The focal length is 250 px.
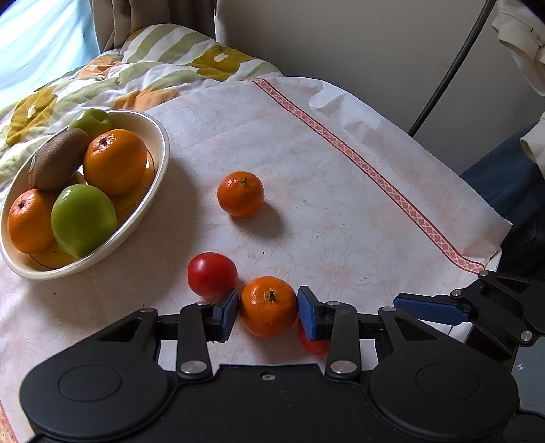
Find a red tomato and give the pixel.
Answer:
(310, 345)

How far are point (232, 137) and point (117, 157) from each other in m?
0.128

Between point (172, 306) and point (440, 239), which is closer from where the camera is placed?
point (172, 306)

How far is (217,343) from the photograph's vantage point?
0.514 feet

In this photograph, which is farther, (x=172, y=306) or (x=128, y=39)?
(x=128, y=39)

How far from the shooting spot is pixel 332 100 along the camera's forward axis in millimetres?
286

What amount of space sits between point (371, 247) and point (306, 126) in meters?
0.164

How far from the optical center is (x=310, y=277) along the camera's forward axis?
18.7 cm

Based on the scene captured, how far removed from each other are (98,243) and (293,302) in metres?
0.138

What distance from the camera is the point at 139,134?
0.222 metres

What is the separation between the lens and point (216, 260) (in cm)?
16.1

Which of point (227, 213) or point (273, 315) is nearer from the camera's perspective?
point (273, 315)

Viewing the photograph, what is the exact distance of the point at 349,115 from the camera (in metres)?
0.270

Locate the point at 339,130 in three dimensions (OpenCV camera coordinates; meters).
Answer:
(0.086, -0.129, 0.283)

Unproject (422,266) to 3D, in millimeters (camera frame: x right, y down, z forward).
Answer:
(142, 28, 202)

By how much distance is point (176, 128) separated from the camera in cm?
25.7

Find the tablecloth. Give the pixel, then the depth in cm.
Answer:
(341,191), 23.3 cm

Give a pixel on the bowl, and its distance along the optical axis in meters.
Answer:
[160, 160], 0.194 meters

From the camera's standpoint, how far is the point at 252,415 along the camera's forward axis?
0.151 feet

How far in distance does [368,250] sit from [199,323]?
0.528 ft
